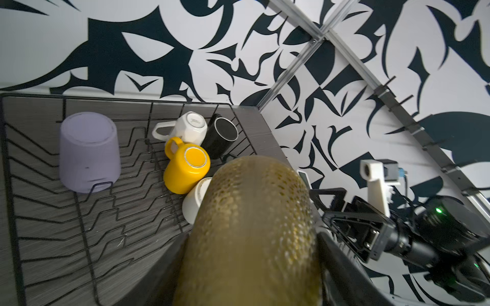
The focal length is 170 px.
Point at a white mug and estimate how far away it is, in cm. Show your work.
Pixel: (191, 204)
Edge pixels: (185, 219), (201, 179)
Apparent span = √((201 − 185)² + (219 − 179)²) = 43 px
Actual span ≈ 9.5 cm
Distance = focal length × actual span ÷ apparent span = 170 × 9.5 ÷ 43 = 37.6 cm
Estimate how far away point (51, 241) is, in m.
0.28
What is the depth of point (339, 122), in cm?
73.8
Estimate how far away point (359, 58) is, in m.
0.66
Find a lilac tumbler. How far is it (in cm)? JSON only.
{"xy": [89, 143], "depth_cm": 24.5}
